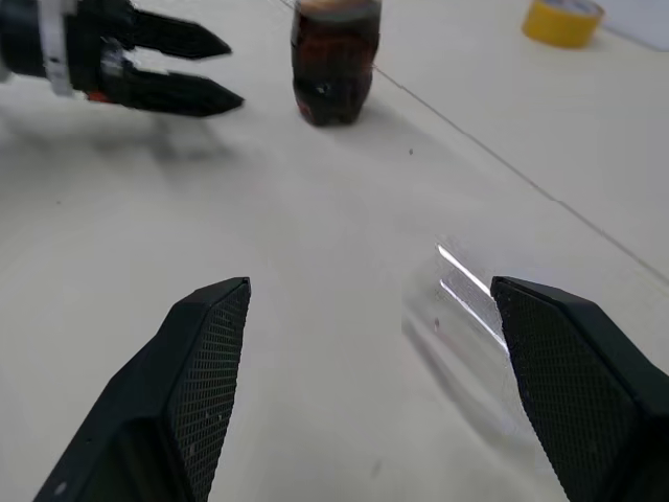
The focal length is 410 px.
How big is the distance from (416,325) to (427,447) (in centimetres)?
6.4

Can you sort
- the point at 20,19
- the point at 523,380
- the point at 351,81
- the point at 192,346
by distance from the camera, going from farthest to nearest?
1. the point at 351,81
2. the point at 20,19
3. the point at 523,380
4. the point at 192,346

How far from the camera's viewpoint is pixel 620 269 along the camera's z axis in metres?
0.263

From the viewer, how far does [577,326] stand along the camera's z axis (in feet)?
0.231

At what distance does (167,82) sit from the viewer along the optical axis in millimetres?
263

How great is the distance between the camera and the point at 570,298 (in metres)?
0.079

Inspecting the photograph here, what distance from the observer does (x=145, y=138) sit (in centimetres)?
31.1

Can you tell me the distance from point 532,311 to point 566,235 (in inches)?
9.16

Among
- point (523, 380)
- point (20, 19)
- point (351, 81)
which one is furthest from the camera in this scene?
point (351, 81)

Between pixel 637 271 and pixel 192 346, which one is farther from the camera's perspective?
pixel 637 271

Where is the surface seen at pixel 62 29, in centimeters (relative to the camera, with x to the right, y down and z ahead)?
(-15.3, -12.7, 23.2)

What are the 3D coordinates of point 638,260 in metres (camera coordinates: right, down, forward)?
(0.206, 0.007, 0.269)

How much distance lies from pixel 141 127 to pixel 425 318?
261mm

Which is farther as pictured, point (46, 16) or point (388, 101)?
point (388, 101)

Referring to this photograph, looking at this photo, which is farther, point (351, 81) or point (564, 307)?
point (351, 81)

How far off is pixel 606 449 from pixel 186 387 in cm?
6.6

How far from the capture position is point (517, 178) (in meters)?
0.321

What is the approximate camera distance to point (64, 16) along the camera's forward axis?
0.232 m

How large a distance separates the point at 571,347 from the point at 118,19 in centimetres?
29.5

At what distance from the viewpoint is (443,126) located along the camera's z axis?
1.194ft

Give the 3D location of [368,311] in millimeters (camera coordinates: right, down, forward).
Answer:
(22, 34, 226)

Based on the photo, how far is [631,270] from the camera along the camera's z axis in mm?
263

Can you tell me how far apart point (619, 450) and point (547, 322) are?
24 mm
